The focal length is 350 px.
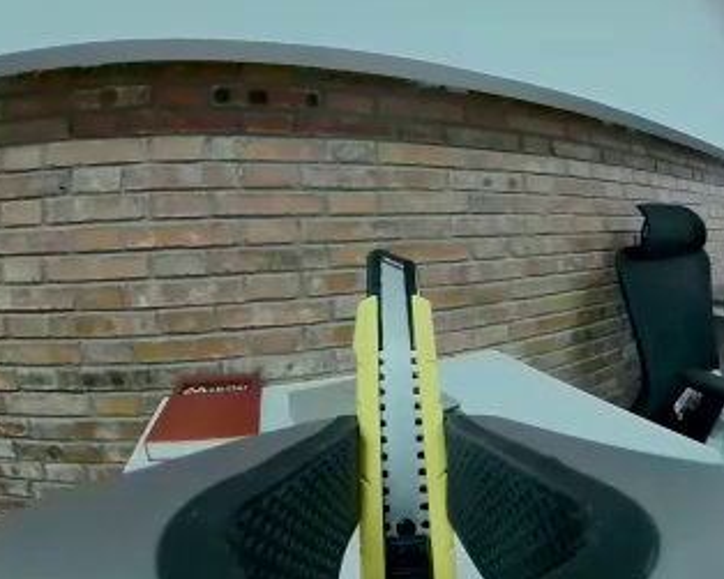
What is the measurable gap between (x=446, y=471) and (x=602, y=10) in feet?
4.199

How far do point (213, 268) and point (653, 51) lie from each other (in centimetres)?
151.4

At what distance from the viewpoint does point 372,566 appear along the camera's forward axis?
0.103 m

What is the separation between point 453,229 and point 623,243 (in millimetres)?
706

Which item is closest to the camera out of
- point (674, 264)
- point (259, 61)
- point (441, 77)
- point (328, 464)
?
point (328, 464)

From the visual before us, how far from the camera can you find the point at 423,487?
112mm

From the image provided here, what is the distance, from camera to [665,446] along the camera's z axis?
1.260ft

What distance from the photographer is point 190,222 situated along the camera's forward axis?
2.149 feet

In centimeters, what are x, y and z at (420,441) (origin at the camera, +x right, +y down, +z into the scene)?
(1.9, 5.2, 11.3)

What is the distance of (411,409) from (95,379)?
0.790 metres

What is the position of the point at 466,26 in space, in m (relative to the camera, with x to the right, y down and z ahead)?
(0.219, -0.567, 0.605)

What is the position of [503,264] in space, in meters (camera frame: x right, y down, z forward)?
(0.372, -0.063, 0.865)

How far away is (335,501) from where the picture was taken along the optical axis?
103 mm

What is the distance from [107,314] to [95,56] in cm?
49.6

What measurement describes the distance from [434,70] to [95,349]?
2.989ft

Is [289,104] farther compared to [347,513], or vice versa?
[289,104]

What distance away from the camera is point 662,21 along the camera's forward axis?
0.796m

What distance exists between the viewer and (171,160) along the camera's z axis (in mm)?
627

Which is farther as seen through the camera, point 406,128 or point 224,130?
point 406,128

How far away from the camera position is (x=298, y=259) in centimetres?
72.4

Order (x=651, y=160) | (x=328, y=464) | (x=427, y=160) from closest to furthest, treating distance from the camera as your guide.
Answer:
(x=328, y=464)
(x=427, y=160)
(x=651, y=160)

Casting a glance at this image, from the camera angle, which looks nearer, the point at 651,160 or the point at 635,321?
the point at 635,321

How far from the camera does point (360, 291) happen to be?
76.9 cm
